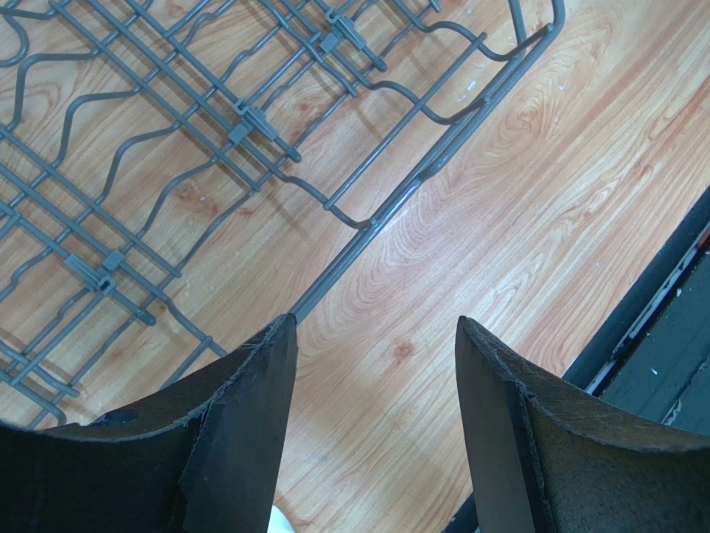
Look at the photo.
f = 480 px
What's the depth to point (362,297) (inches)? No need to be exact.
about 13 in

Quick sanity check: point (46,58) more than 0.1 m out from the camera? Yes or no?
yes

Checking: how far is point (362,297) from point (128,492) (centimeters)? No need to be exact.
about 28 cm

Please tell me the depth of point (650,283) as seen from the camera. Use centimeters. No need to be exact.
about 39 cm

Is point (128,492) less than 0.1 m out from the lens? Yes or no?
yes

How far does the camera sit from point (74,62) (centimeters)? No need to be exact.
about 28 cm

